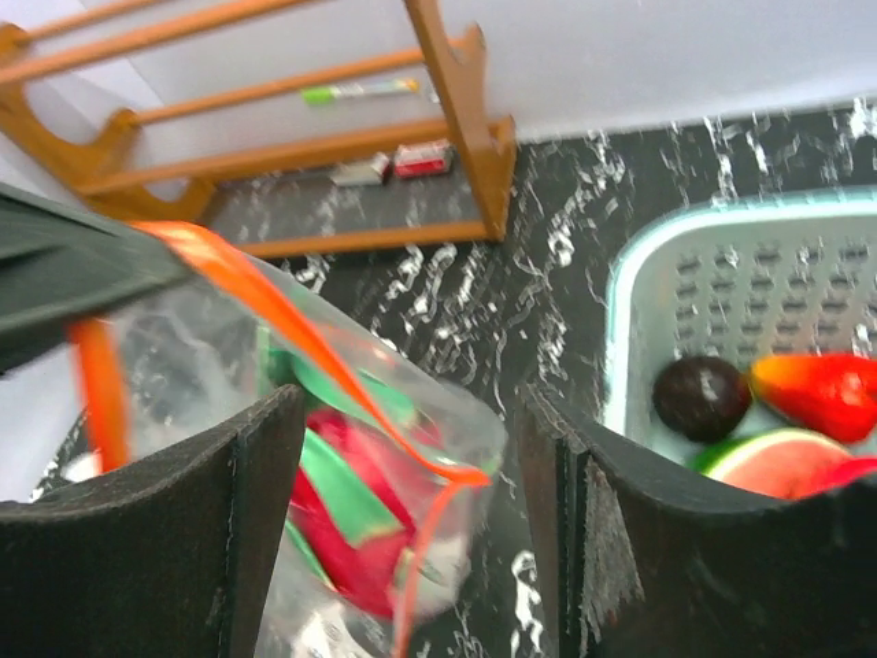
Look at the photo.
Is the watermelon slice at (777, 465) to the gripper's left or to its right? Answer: right
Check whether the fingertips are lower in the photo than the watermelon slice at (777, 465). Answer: no
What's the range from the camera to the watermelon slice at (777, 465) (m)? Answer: 0.338 m
